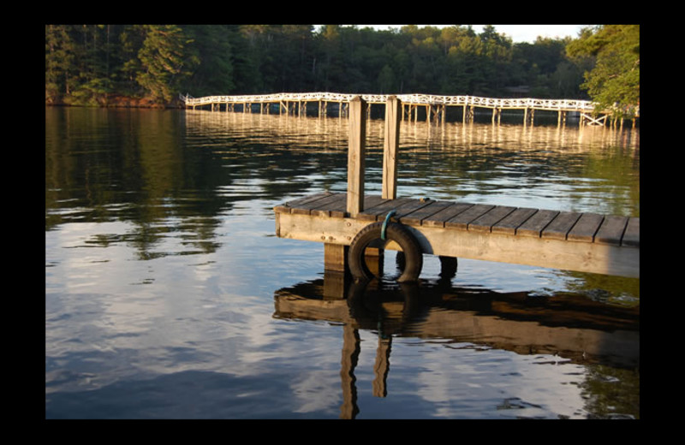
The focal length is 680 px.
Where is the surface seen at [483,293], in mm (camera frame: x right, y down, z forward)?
(1682, 854, 8109)

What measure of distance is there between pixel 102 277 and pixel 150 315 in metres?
1.66

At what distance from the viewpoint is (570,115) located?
259 feet

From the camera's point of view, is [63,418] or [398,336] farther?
[398,336]

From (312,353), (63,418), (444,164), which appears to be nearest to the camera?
(63,418)

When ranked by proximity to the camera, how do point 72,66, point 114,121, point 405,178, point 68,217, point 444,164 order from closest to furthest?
point 68,217, point 405,178, point 444,164, point 114,121, point 72,66

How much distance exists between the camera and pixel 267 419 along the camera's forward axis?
15.7 ft

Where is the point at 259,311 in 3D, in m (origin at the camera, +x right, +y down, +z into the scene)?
(-0.89, 0.95, 7.29)

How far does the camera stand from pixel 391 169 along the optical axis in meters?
9.13

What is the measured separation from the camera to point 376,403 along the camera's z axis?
5082mm

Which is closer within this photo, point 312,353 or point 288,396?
point 288,396

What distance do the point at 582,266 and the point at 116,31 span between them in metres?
79.0

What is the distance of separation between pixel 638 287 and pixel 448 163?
1526cm

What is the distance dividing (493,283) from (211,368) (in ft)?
13.7

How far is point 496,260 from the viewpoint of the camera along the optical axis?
7668 mm

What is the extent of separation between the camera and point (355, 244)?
8281mm

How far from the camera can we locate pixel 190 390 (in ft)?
17.2

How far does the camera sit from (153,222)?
12.0 m

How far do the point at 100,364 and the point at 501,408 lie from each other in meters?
3.32

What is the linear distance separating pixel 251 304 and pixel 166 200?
304 inches

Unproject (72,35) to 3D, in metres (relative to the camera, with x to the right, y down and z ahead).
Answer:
(-29.23, -20.24, 73.50)

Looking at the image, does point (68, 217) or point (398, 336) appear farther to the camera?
point (68, 217)

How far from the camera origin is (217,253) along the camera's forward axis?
9727mm
